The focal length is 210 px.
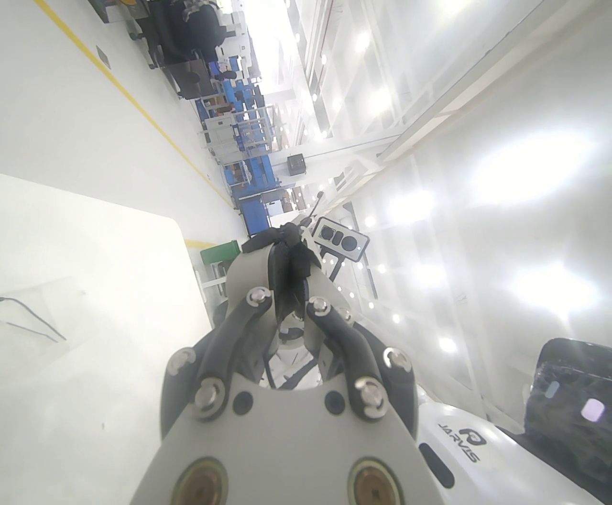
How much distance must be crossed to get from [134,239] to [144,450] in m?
0.429

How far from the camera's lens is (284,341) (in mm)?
246

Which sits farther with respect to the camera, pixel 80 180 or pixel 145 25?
pixel 145 25

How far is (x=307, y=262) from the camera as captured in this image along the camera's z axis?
0.387ft

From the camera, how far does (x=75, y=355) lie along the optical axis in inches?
12.39

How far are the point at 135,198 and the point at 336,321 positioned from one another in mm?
2136

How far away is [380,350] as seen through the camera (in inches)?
3.12

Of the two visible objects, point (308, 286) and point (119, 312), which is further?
point (119, 312)

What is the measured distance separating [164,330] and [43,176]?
1156 millimetres

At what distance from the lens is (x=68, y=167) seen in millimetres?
1184

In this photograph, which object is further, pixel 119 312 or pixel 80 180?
pixel 80 180

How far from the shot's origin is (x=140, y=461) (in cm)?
36.7

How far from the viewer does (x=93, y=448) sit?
303mm

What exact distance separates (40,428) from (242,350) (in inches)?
14.77

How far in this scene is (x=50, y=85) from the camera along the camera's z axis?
1.209 metres

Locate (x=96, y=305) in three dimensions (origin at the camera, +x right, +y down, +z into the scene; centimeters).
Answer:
(-34.7, 9.5, 37.5)

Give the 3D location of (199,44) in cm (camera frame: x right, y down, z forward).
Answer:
(-135.1, -292.6, 303.2)

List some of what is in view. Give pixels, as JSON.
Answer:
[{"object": "zip tie", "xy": [313, 205]}]
